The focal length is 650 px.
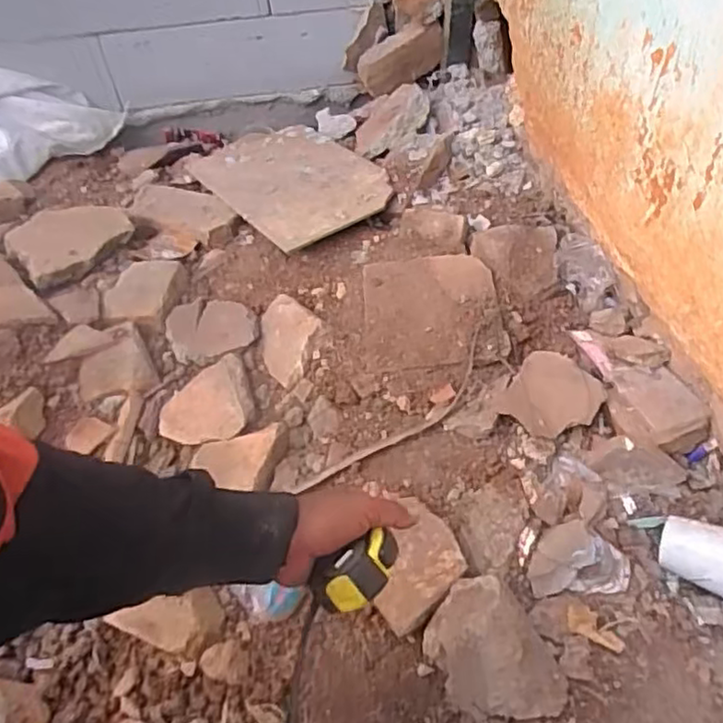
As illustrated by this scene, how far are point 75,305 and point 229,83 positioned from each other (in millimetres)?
756

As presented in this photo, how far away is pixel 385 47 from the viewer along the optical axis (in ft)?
4.684

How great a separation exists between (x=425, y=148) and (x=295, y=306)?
1.538 feet

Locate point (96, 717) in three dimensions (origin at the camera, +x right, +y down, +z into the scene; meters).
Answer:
(-0.272, 0.360, 0.796)

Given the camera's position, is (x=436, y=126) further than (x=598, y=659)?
Yes

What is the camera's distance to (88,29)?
139.9cm

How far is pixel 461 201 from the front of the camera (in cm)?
118.2

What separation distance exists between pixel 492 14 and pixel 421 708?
1279mm

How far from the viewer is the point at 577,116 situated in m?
1.012

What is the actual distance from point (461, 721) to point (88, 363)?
2.193 ft

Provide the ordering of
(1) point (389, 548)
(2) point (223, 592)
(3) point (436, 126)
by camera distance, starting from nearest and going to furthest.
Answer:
(1) point (389, 548), (2) point (223, 592), (3) point (436, 126)

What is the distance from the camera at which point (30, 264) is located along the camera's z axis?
107.8 centimetres

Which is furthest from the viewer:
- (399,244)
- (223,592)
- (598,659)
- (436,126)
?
(436,126)

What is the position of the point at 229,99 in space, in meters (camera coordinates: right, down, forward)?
(-0.322, -0.659, 1.548)

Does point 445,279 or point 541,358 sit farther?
point 445,279

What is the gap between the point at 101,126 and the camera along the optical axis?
4.883 feet

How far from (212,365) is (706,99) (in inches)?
30.01

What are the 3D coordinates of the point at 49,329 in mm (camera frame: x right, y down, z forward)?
(-458, -61, 1019)

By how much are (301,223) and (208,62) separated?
25.92 inches

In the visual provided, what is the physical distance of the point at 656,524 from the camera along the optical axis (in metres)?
0.837

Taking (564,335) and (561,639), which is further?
(564,335)

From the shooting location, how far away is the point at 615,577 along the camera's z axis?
2.598 ft

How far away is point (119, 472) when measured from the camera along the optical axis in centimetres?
51.4
